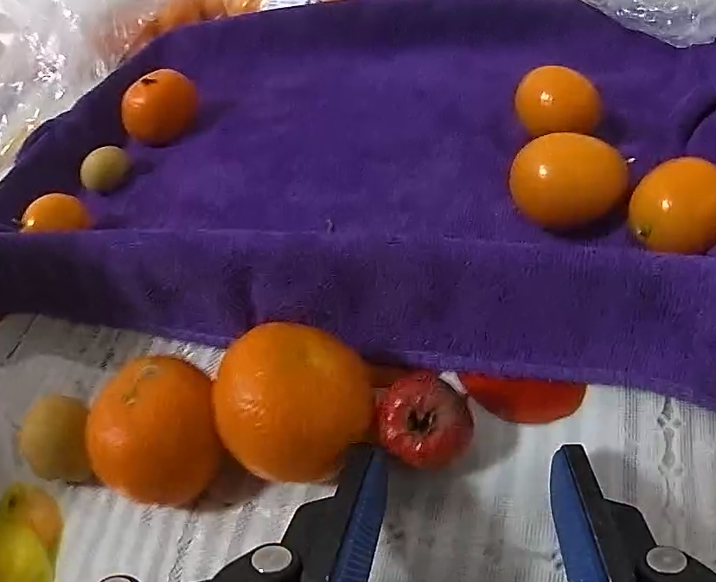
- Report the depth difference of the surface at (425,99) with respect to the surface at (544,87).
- 0.055 metres
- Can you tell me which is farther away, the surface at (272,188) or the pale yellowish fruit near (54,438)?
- the surface at (272,188)
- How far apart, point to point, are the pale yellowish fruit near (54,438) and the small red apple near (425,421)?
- 0.109 metres
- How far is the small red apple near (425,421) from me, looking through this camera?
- 0.118 metres
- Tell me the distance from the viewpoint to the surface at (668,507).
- 0.104 metres
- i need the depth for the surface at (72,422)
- 0.139 metres
